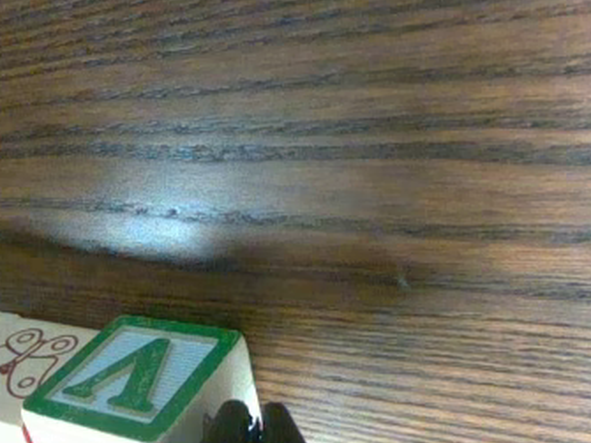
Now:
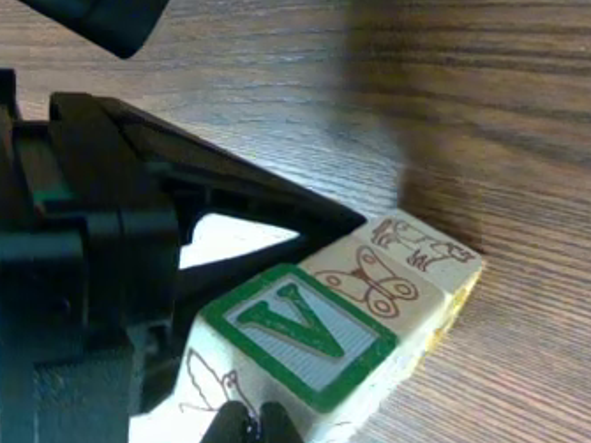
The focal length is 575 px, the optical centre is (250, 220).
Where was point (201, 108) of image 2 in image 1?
out of view
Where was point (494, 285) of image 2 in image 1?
hidden
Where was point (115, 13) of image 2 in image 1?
moved
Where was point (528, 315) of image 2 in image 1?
hidden
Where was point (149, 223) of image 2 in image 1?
moved
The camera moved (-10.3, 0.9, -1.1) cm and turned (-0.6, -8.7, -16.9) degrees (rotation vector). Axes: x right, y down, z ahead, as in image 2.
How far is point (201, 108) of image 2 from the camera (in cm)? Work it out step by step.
Same point in image 1: out of view, so can't triangulate
Estimated depth ~ 21.6 cm
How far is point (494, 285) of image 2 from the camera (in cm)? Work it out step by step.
Same point in image 1: hidden, so can't triangulate
Estimated depth ~ 15.9 cm
